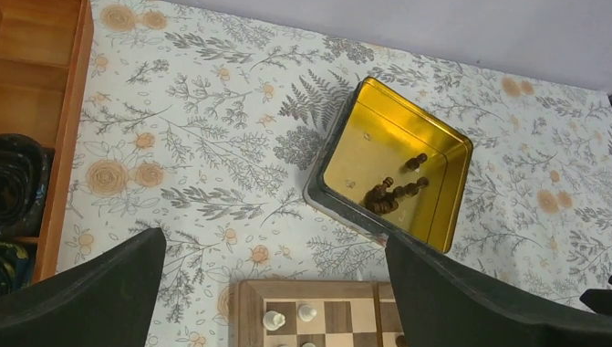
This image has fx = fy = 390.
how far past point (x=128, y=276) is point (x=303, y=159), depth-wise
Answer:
367mm
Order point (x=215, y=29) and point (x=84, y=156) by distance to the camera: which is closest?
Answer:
Point (x=84, y=156)
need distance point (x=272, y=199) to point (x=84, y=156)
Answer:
200mm
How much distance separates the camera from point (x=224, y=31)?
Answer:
505mm
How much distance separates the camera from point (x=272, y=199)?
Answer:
441mm
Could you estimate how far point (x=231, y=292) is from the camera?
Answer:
385mm
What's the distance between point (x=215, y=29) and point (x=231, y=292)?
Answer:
326mm
